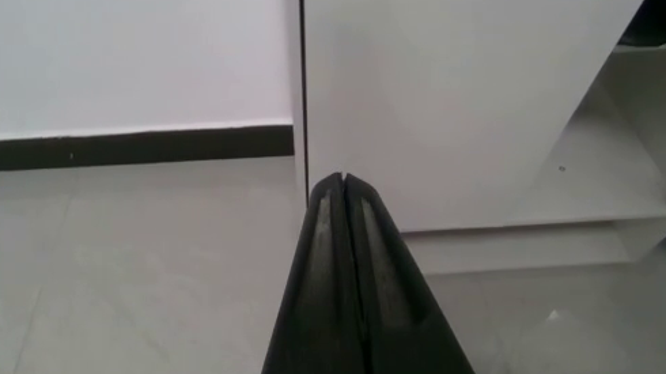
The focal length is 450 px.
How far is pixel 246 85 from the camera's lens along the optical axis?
0.651 m

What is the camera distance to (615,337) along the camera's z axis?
608 mm

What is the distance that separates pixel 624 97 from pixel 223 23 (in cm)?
55.6

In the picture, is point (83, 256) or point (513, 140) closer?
point (513, 140)

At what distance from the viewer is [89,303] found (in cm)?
59.2

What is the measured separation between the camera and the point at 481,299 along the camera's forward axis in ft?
2.065

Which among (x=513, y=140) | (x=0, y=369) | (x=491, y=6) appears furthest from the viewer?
(x=0, y=369)

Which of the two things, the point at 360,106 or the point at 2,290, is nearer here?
the point at 360,106

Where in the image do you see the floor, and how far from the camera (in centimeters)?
(78, 312), 58.4 centimeters

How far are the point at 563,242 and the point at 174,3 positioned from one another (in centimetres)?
62.7

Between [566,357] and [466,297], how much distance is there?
0.142 metres

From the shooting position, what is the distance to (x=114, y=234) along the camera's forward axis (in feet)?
2.148

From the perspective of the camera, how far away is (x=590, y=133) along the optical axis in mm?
627

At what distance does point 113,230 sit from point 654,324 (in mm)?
784

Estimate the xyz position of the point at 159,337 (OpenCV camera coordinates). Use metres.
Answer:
(-0.231, 0.201, 0.569)

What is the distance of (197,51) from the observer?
602mm

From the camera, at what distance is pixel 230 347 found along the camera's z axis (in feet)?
1.861

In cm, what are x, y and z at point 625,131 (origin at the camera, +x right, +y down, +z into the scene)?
(39.6, -7.5, 62.8)
